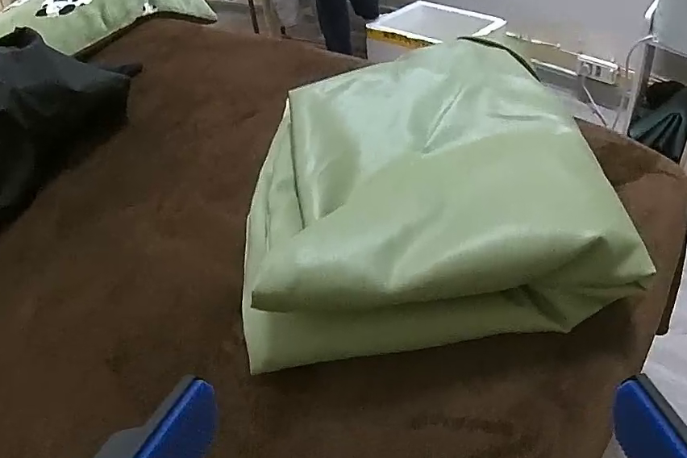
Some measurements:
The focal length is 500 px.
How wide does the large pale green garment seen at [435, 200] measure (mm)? About 270 mm, judging by the image.
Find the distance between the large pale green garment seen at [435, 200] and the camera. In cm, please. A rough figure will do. Roughly 33 cm.
